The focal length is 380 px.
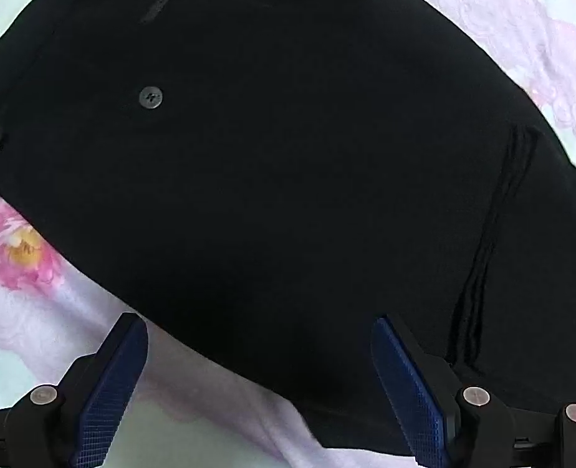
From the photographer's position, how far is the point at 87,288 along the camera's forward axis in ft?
0.647

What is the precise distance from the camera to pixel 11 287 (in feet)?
0.625

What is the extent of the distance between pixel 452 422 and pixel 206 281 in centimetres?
15.7

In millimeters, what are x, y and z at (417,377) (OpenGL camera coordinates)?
(32, -35, -87)

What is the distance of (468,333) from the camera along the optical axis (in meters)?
0.229

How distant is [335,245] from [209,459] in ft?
0.476

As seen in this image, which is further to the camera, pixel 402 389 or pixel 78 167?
pixel 78 167

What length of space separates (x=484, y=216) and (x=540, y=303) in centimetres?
8.6

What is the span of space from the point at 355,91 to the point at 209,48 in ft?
0.324

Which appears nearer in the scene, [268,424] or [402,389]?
[402,389]

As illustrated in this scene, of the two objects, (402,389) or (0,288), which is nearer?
(402,389)

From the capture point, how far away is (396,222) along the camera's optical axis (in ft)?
0.752

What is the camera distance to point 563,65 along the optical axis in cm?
27.9

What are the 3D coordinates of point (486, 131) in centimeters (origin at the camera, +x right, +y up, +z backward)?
(14.6, 7.2, -24.7)

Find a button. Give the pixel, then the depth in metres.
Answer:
(151, 96), 0.213 metres

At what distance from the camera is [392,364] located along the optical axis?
0.101 meters

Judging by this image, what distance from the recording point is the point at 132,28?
0.217 m

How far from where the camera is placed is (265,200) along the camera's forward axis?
8.60 inches
